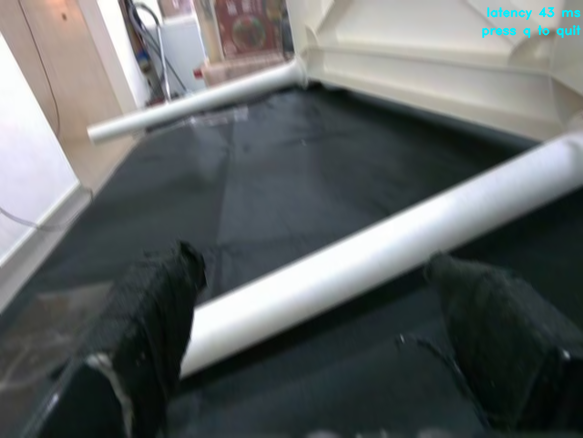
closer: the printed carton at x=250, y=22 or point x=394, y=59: Point x=394, y=59.
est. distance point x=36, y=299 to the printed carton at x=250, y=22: 103 cm.
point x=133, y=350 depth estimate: 6 cm.
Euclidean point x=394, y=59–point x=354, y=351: 39 cm.
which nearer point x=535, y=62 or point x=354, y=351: Point x=354, y=351.
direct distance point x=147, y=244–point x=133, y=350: 26 cm.
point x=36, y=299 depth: 26 cm.
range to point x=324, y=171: 37 cm.
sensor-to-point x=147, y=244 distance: 30 cm.
